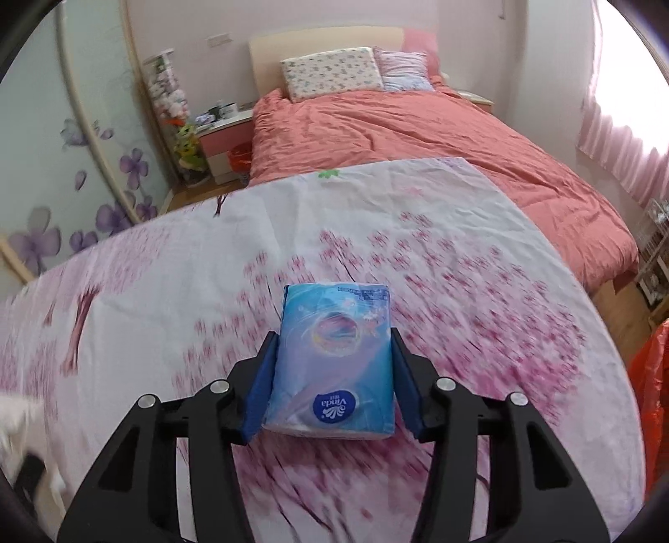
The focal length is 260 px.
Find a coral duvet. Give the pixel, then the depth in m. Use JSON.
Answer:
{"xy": [418, 133], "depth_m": 0.941}

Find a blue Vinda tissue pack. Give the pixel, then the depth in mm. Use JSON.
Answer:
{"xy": [335, 355], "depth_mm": 102}

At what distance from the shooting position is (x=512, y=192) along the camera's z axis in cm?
63.0

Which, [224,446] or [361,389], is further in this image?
[361,389]

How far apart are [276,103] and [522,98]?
2.464m

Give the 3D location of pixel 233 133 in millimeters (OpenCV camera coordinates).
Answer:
(-663, -918, 1431)

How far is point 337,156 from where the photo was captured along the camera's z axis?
2.555 ft

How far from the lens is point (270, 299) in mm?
154

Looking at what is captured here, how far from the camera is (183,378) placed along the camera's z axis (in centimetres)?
12.3

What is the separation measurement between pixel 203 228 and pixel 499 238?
0.819ft

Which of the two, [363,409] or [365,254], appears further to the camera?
[365,254]

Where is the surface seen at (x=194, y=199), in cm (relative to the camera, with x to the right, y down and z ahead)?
(-102.8, -54.6, 164.9)

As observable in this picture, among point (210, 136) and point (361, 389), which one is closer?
point (361, 389)

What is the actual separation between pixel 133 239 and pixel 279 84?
1802 millimetres

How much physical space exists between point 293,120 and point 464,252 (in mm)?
1234

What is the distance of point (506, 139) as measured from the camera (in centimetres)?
93.1

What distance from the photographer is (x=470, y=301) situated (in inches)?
5.49

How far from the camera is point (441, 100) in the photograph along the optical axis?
4.240 feet

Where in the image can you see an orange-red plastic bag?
(652, 376)

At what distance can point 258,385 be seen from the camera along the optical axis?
0.079m
